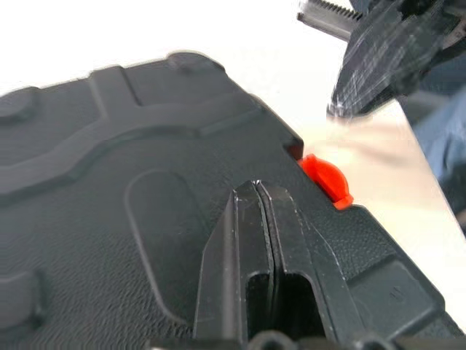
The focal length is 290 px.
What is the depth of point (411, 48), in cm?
10.5
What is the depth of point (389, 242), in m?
0.100
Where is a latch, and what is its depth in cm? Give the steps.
Position in the image: (324, 177)
Endpoints: (307, 154), (352, 205)
Apparent size = √((352 - 307)² + (205 - 154)²) = 68 px
Physical size ≈ 2.9 cm
Distance = focal length × physical size / apparent size = 290 × 2.9 / 68 = 12.4 cm
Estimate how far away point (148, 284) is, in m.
0.089
